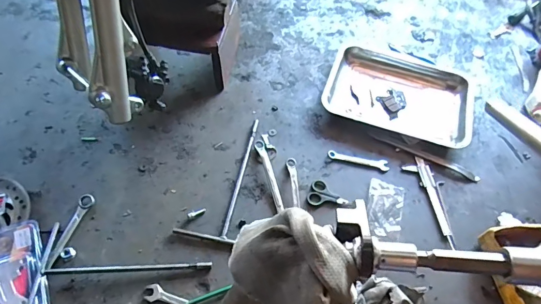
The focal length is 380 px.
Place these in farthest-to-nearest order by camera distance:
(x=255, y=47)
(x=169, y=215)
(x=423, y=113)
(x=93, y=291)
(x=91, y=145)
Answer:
(x=255, y=47) > (x=423, y=113) > (x=91, y=145) > (x=169, y=215) > (x=93, y=291)

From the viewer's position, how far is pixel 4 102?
2.959 ft

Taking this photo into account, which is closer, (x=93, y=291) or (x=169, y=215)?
(x=93, y=291)

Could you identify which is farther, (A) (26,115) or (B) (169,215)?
(A) (26,115)

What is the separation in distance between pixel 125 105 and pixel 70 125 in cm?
36.4

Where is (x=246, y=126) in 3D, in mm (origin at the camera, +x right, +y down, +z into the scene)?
(-56, -61, 891)

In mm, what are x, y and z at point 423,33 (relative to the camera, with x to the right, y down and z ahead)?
(455, -354, 1133)

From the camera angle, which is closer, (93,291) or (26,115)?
(93,291)

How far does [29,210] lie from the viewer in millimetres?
741

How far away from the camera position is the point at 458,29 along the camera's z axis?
1.149 metres

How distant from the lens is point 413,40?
1.107 meters

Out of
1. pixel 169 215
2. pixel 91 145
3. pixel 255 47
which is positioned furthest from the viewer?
pixel 255 47

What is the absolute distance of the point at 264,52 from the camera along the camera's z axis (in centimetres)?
105.0

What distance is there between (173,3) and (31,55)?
0.438m

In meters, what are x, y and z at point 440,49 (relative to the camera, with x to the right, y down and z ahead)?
(0.488, -0.294, 1.095)

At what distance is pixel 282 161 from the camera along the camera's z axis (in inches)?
33.14

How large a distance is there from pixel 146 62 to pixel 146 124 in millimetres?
268

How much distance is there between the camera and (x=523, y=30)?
3.798ft

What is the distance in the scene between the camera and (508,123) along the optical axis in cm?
33.2

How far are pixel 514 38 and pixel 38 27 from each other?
4.492ft

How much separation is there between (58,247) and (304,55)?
742 mm

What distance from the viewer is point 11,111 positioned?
892 millimetres

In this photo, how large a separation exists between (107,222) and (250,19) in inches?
27.63
